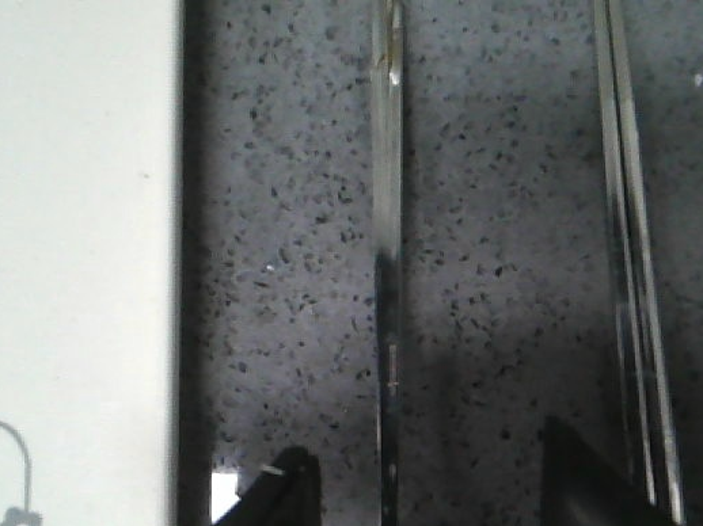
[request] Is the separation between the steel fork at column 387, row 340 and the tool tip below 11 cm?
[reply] yes
